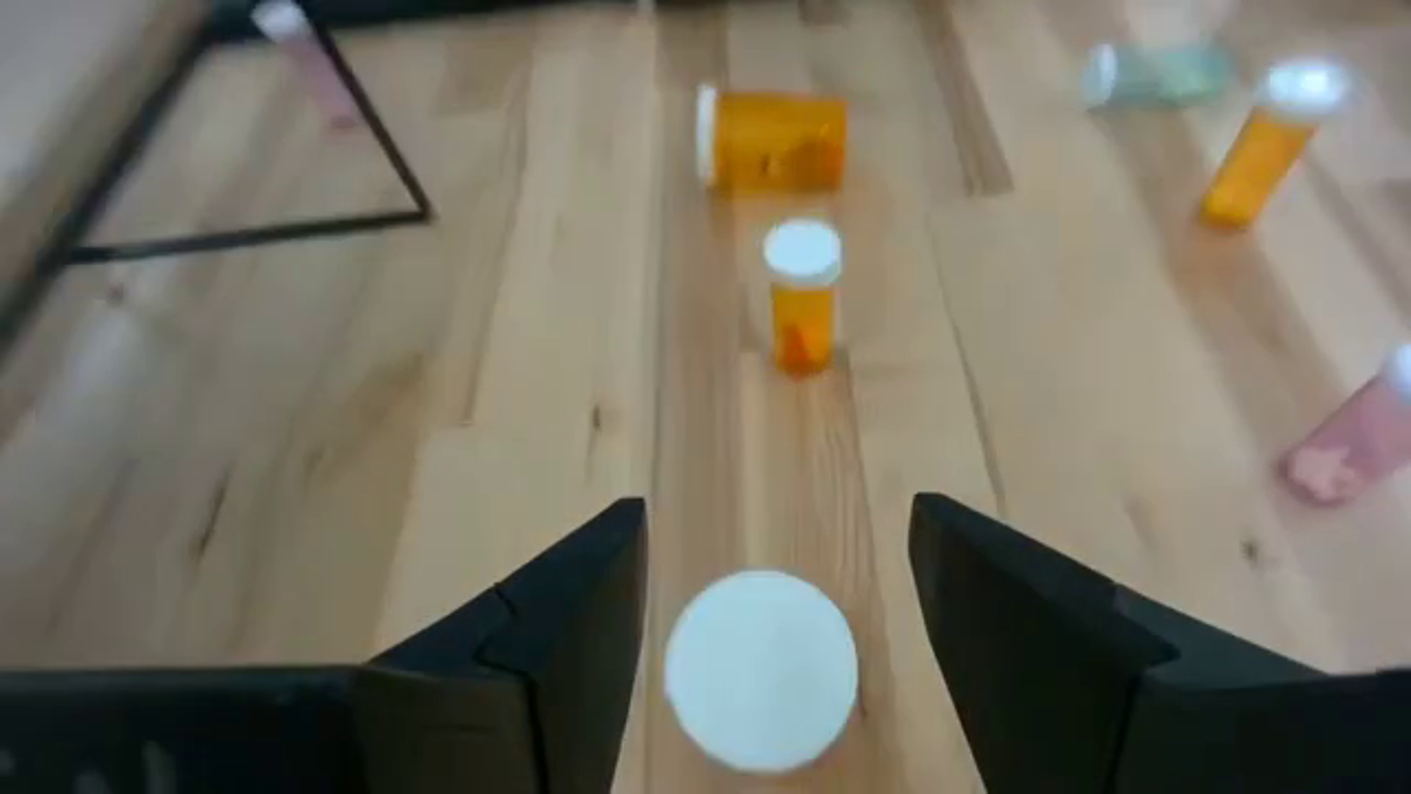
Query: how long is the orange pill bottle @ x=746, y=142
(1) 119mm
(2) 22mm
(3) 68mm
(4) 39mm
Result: (3) 68mm
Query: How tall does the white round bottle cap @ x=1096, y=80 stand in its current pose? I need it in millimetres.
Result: 20mm
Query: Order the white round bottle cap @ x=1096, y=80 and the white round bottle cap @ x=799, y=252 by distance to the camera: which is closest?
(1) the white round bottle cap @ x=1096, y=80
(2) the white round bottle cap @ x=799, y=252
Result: (2) the white round bottle cap @ x=799, y=252
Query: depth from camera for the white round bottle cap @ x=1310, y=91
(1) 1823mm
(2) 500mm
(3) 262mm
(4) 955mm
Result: (3) 262mm
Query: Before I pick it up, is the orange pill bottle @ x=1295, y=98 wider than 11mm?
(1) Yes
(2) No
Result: (1) Yes
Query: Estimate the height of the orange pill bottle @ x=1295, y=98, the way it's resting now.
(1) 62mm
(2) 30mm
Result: (1) 62mm
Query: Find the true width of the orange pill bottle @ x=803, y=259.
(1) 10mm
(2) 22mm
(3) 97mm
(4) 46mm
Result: (2) 22mm
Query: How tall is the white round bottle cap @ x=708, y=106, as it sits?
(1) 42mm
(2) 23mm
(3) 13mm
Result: (1) 42mm
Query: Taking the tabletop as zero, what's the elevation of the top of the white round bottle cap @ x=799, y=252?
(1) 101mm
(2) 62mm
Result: (2) 62mm
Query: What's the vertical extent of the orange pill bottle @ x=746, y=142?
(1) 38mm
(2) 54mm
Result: (1) 38mm
